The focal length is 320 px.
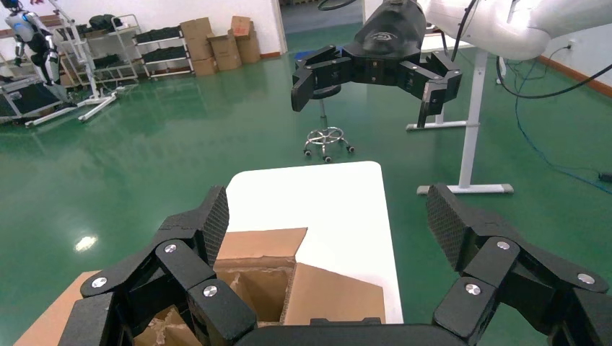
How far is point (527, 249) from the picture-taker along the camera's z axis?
104 mm

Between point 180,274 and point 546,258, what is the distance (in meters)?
0.115

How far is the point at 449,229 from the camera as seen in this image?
0.132 m

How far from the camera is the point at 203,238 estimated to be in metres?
0.122

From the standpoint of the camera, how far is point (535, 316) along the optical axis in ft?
0.326

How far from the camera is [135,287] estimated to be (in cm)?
9.7

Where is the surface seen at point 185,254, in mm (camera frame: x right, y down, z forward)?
(-40, 26, 104)

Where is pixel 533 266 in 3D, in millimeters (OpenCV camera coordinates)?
(74, 29, 101)

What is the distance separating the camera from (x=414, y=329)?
0.241ft

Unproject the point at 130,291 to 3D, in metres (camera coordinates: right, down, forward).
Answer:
(-0.054, 0.035, 0.096)

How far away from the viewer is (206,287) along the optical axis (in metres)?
0.089

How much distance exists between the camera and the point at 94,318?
0.081 metres

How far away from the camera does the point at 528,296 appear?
98 mm
